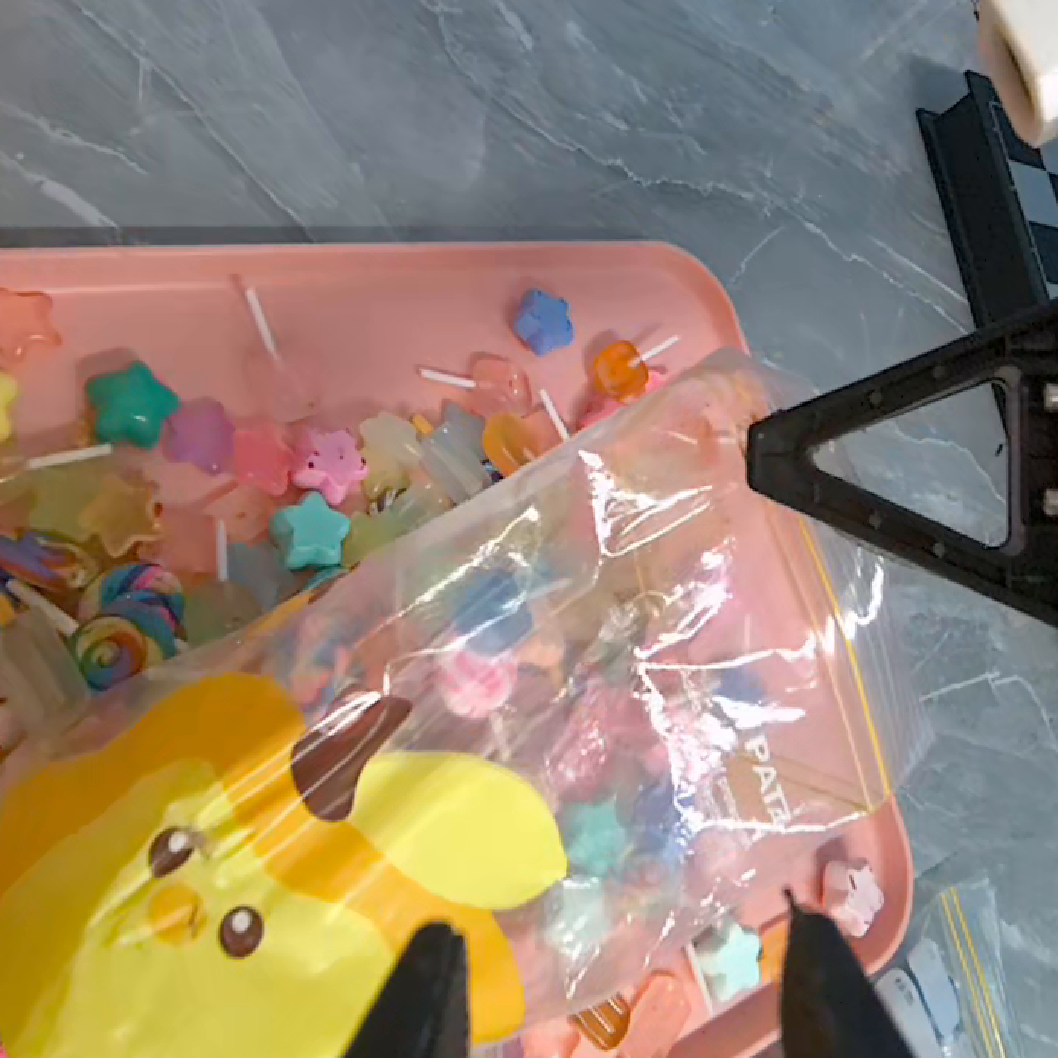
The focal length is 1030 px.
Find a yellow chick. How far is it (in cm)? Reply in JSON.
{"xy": [221, 868], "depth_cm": 16.8}
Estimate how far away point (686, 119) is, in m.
0.486
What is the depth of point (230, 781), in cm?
17.5
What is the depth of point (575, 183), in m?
0.431
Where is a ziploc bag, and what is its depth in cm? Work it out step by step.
Location: (566, 721)
Endpoints: (279, 609), (536, 1019)
Size in the image = sqrt((536 - 279)**2 + (1019 - 609)**2) = 484 px
Real size ~ 9.0 cm
Depth = focal length * real size / size in the image = 1030 * 9.0 / 484 = 19.2 cm
